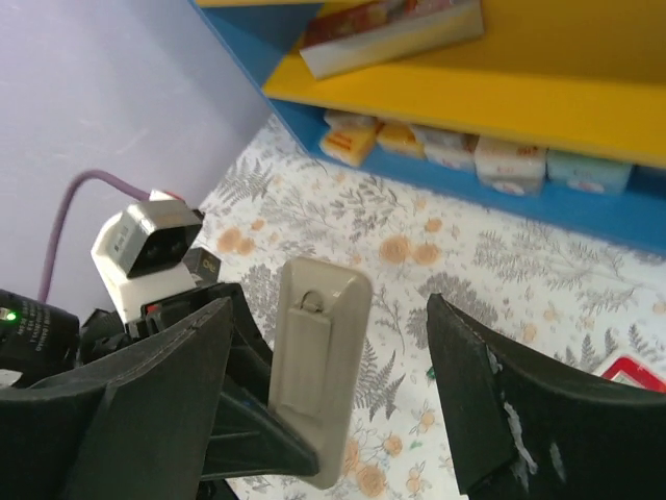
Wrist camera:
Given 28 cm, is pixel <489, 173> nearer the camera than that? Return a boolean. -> False
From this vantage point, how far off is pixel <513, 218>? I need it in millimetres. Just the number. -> 456
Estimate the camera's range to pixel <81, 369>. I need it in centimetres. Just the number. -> 8.4
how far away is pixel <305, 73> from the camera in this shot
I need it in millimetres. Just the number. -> 507
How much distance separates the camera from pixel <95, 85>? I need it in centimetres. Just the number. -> 56.8
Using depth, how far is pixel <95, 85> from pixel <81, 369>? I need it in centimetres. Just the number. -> 61.8
